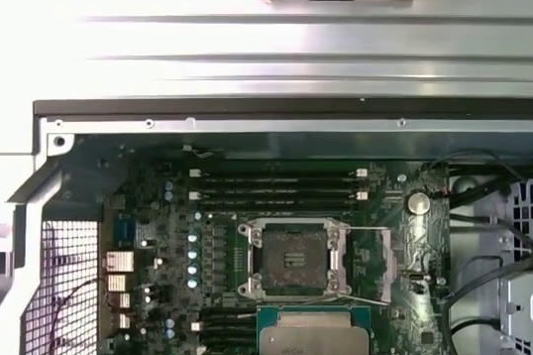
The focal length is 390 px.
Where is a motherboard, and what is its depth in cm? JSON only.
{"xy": [220, 239], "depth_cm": 35.6}
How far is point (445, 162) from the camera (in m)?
0.362
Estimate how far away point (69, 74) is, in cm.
38.7
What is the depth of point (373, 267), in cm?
36.0
